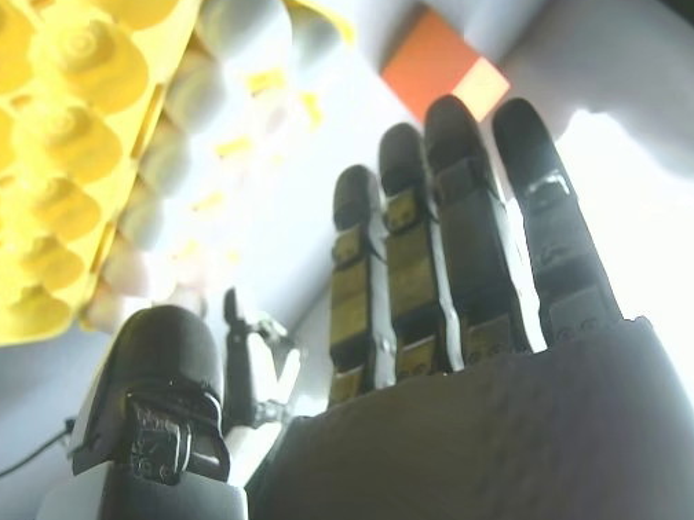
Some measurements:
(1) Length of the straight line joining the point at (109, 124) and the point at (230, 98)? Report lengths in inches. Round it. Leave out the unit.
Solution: 2
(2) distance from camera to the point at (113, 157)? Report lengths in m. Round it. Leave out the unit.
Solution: 0.20
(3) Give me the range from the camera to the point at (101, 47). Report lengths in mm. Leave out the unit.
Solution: 174
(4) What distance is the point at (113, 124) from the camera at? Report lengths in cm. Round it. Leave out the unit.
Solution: 19
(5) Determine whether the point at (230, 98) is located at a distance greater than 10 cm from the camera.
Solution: yes
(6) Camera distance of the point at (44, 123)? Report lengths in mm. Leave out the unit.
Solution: 185
